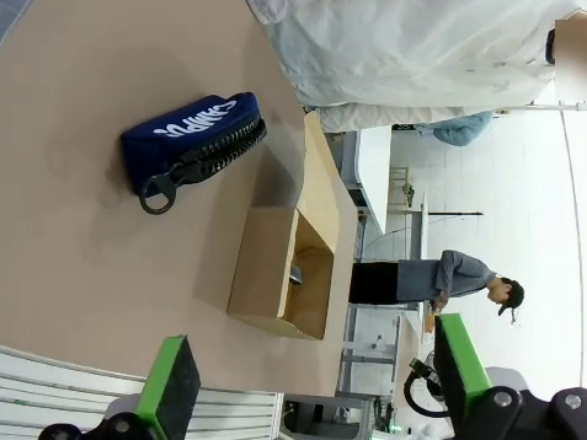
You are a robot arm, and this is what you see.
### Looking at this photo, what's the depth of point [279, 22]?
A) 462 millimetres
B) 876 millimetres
B

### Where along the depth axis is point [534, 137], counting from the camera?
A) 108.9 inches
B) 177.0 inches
B

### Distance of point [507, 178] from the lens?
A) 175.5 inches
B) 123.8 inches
A

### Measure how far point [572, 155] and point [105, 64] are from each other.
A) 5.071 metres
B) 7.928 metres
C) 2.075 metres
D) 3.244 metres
A

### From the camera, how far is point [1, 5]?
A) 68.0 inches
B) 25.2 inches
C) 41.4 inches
C

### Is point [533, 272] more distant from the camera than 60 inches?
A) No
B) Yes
B

